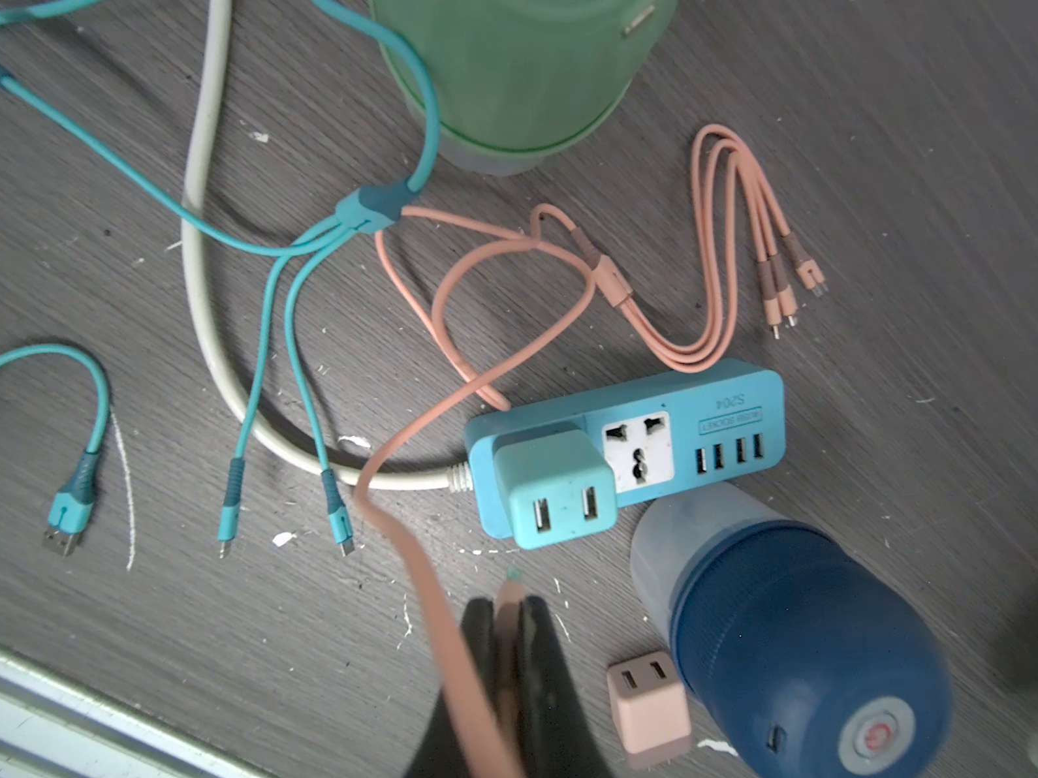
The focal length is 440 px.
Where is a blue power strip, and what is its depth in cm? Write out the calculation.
Location: (679, 431)
Endpoints: (475, 489), (784, 418)
Size in pixels = √((784 - 475)² + (489 - 418)²) = 317 px
Physical size ≈ 15.4 cm
Depth = focal length × physical size / size in pixels = 440 × 15.4 / 317 = 21.4 cm
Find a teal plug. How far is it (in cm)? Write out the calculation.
Location: (75, 498)
Endpoints: (56, 552), (91, 452)
Size in pixels = √((91 - 56)² + (552 - 452)²) = 106 px
Physical size ≈ 4.8 cm
Depth = focal length × physical size / size in pixels = 440 × 4.8 / 106 = 19.9 cm
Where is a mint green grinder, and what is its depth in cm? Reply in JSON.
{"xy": [532, 66], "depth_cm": 10.9}
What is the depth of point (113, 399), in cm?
19.5
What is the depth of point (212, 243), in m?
0.19
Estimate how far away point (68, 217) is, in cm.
17.9
